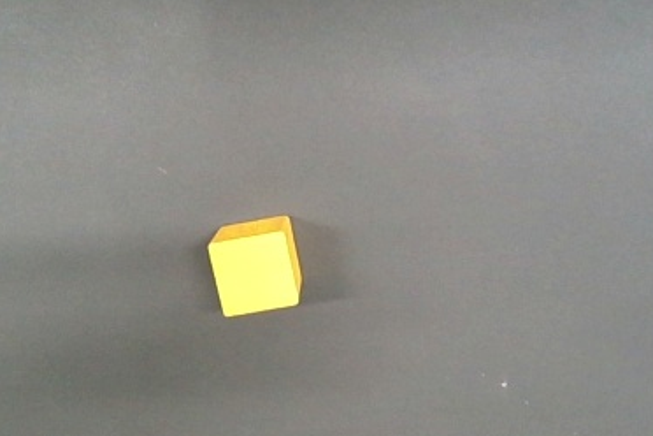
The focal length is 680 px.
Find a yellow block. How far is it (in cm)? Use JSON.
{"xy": [255, 259], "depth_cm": 42.9}
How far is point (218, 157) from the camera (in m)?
0.469
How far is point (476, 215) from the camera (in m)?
0.474
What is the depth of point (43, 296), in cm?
49.3
